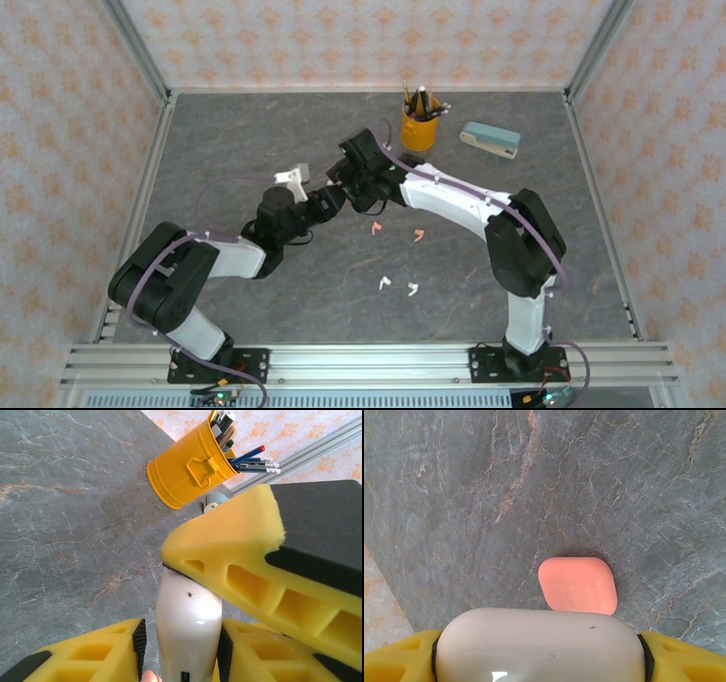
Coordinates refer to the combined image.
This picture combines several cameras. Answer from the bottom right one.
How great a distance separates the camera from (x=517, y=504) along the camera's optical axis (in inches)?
9.26

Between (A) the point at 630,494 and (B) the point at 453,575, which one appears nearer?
(A) the point at 630,494

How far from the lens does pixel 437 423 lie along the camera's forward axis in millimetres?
263

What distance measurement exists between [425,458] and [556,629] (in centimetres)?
27.6

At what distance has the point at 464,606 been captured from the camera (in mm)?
357

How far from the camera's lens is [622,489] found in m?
0.174

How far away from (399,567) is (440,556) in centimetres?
14.2

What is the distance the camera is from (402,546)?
0.414 metres

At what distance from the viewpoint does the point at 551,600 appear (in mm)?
220

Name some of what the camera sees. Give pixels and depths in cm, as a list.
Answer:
- glossy white charging case (537,663): 7.6 cm
- pink case (577,585): 19.8 cm

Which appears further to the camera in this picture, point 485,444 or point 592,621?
point 485,444

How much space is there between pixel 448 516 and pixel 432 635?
0.782ft

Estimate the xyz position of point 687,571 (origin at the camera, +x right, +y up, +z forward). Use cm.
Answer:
(8.2, -1.5, 16.7)

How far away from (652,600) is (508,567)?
5.30 inches

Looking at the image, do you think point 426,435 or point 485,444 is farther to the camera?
point 426,435

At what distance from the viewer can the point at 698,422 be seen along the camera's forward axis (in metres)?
0.137

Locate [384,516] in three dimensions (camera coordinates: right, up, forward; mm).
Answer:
(-232, 42, 416)

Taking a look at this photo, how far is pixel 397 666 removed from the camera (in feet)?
0.233
